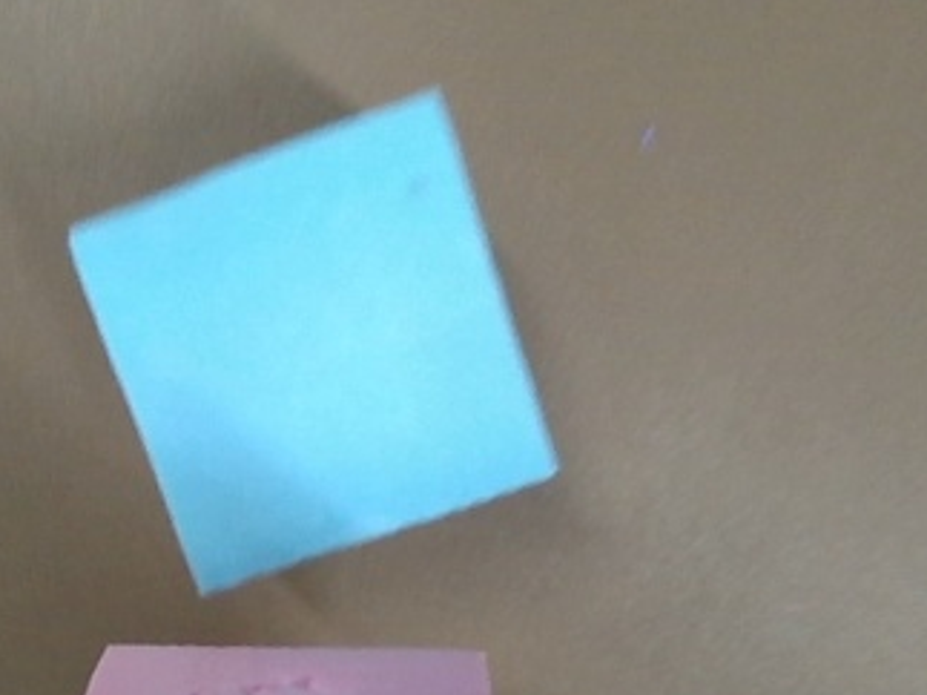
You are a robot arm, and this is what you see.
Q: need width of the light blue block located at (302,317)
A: 5.9 centimeters.
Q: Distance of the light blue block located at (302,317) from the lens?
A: 16.8 centimeters.
